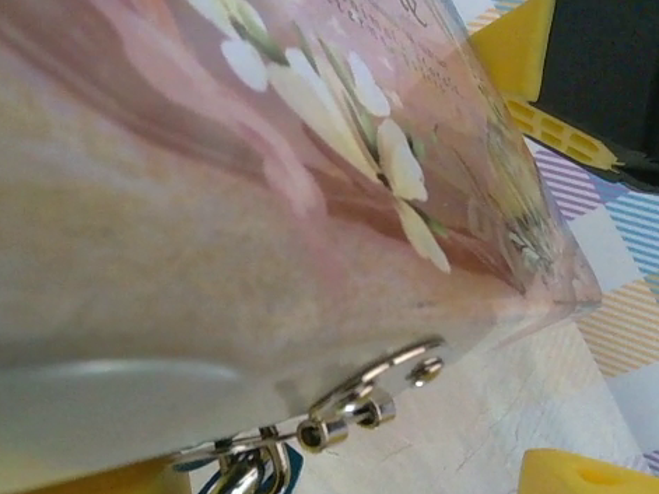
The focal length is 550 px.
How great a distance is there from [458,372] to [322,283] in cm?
21.6

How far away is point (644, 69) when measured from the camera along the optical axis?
0.158 m

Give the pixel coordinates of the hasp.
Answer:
(371, 386)

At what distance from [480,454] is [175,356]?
0.733 feet

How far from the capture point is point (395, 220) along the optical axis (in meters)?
0.084

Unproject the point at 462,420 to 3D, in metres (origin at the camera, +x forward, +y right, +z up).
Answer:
(0.243, 0.060, -0.079)

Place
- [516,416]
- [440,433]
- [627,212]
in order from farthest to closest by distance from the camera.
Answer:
[627,212] > [516,416] > [440,433]

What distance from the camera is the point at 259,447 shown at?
7.8cm

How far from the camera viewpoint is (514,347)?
351 millimetres

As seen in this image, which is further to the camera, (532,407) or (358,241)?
(532,407)

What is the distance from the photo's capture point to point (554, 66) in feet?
0.542

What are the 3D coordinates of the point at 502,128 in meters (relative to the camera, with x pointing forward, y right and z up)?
(0.163, 0.052, 0.035)

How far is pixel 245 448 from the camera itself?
0.254 feet

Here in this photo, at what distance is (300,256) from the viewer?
0.063 metres

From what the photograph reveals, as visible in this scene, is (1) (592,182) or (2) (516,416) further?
(1) (592,182)

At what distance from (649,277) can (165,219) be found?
0.632 meters

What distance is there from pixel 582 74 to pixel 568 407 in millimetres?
300

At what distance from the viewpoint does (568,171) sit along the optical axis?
1.995 ft
